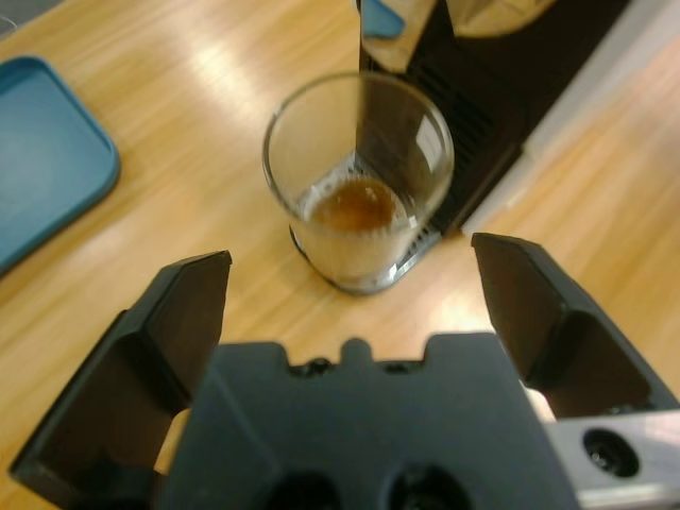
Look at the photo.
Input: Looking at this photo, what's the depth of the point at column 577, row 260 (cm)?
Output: 22.5 cm
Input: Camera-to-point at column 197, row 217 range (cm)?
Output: 22.6 cm
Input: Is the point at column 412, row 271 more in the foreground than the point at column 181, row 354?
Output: no
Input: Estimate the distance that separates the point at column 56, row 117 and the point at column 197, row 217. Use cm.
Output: 14.9 cm
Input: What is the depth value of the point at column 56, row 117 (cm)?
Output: 24.2 cm
